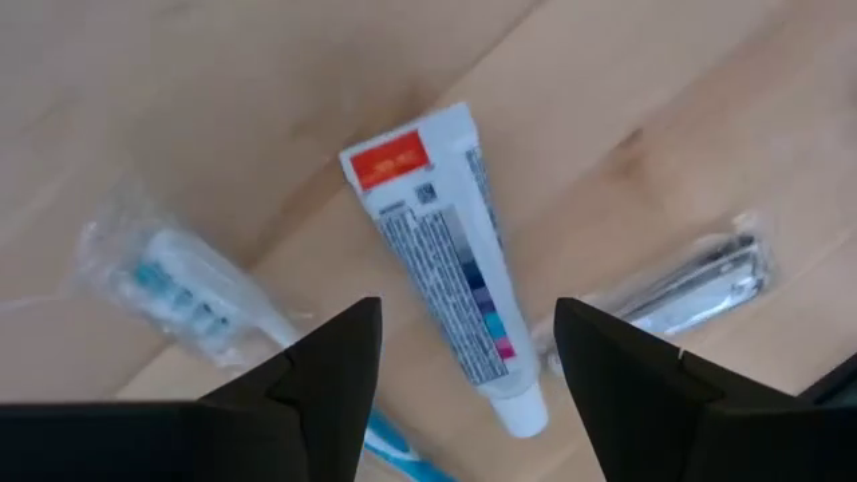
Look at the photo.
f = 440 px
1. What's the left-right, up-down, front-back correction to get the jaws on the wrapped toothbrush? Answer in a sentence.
Expressed in the hand's own frame, the displacement to the wrapped toothbrush is 7.6 cm left, 0.6 cm up and 0.4 cm forward.
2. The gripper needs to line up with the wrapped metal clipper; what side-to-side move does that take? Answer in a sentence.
The arm's lateral step to align the jaws with the wrapped metal clipper is 7.8 cm right.
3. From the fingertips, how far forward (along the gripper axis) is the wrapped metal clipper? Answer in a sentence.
Looking down the gripper's axis, the fingertips are behind the wrapped metal clipper by 3.6 cm.
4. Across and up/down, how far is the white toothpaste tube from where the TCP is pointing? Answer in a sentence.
The sideways and vertical offset from the gripper's axis to the white toothpaste tube is 0.5 cm left and 0.1 cm up.
